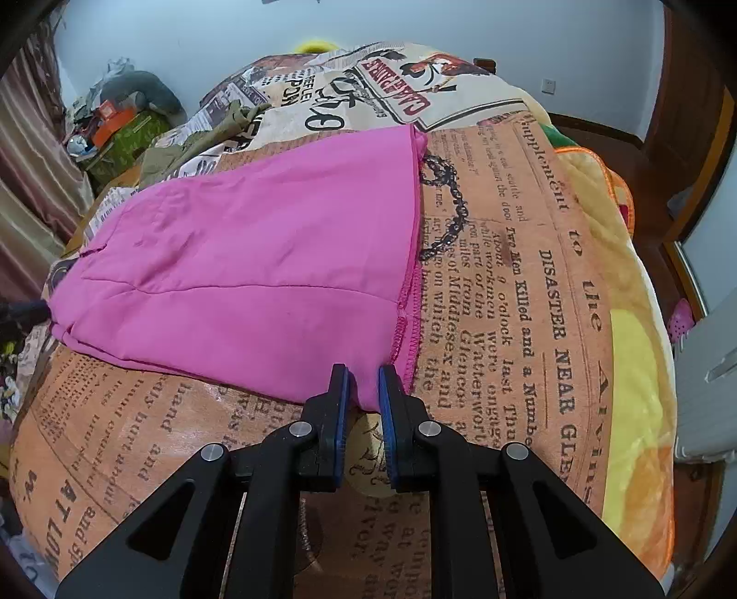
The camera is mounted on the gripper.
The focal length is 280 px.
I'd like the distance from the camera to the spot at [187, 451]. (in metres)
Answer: It's about 0.093 metres away.
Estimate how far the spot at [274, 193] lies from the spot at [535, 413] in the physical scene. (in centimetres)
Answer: Close to 23.1 centimetres.
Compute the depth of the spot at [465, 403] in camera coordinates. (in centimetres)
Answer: Roughly 12.0 centimetres.
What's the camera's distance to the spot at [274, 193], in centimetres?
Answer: 20.8 centimetres.
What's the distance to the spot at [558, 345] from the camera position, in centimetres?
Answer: Roughly 13.1 centimetres.
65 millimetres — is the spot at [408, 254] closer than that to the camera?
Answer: no
